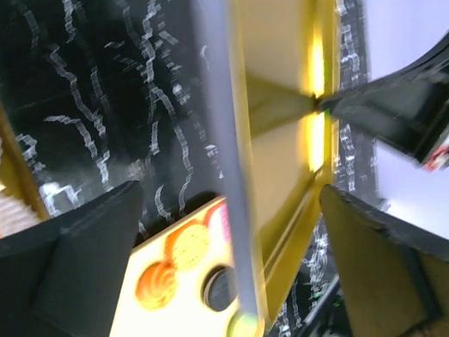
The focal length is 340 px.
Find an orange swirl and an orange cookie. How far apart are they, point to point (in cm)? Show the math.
Orange swirl: pixel (157, 284), depth ≈ 28.8 cm
Orange cookie: pixel (187, 245), depth ≈ 31.0 cm
Offset in the image plane ≈ 3.6 cm
Depth offset = 31.0 - 28.8 = 2.2 cm
Straight-line distance = √(offset in the image plane² + depth offset²) = √(3.6² + 2.2²) = 4.2 cm
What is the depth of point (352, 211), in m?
0.11
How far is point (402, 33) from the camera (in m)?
0.60
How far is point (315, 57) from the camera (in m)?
0.25
